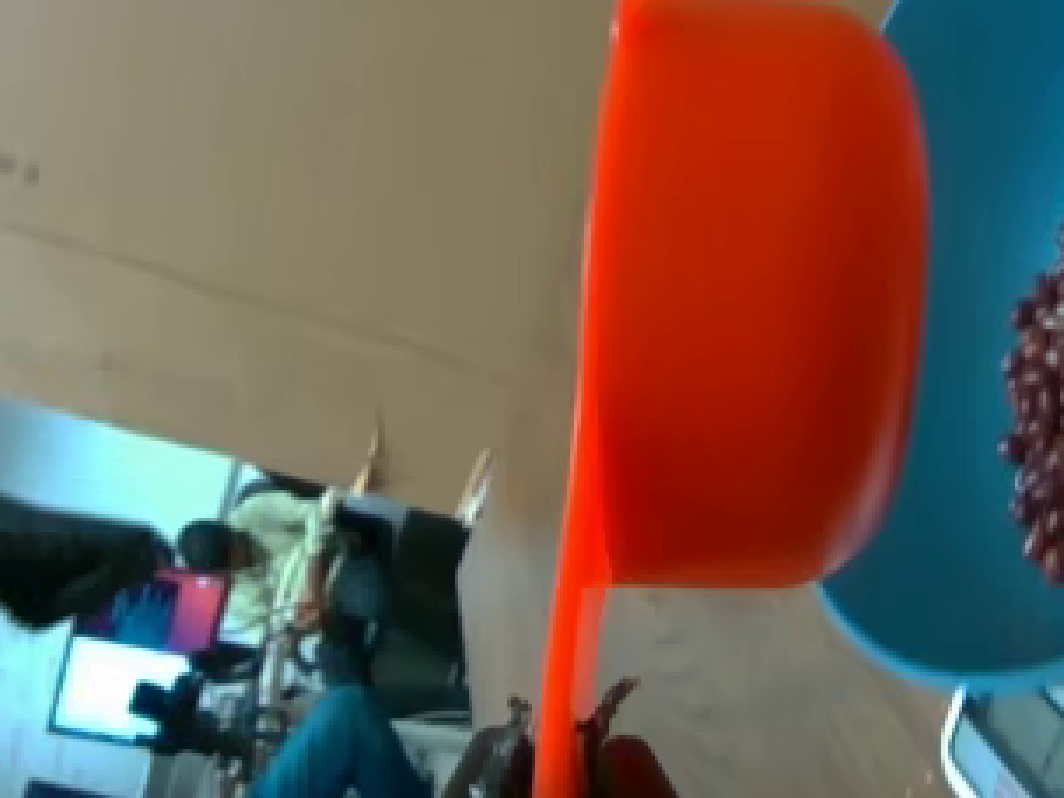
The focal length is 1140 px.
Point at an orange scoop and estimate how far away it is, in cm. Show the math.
Pixel: (757, 180)
Opposite edges: (571, 465), (888, 497)
Apparent span = √((888 − 571)² + (497 − 465)²) = 319 px
Real span ≈ 2.9 cm
Depth = focal length × real span / apparent span = 1140 × 2.9 / 319 = 10.4 cm
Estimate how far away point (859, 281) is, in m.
0.096
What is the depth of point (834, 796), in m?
0.384
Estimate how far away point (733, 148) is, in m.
0.095
